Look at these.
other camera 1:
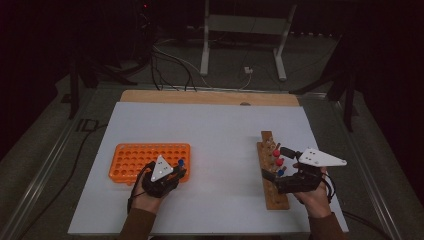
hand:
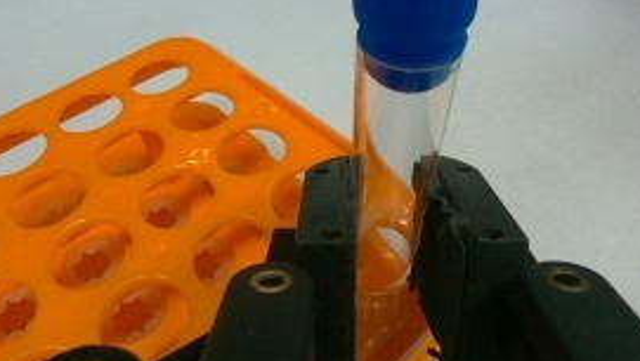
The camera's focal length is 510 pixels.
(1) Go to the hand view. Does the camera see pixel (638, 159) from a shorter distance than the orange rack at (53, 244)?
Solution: No
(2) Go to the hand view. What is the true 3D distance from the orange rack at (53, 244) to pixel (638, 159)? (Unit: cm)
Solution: 19.7
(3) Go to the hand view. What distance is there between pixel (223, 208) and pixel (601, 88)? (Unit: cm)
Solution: 17.9
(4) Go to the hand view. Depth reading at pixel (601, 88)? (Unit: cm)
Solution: 21.7
